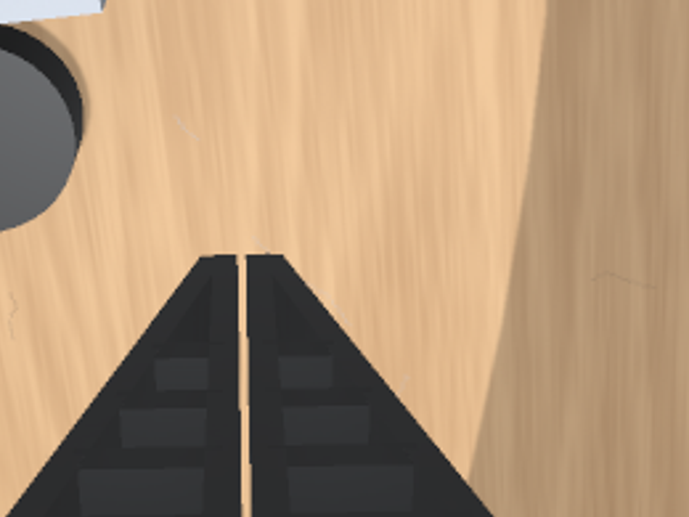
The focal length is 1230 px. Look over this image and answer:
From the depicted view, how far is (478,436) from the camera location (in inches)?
12.15

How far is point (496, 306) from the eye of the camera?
29.2 cm

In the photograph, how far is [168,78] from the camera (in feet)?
0.85

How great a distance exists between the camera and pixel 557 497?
1.044 feet
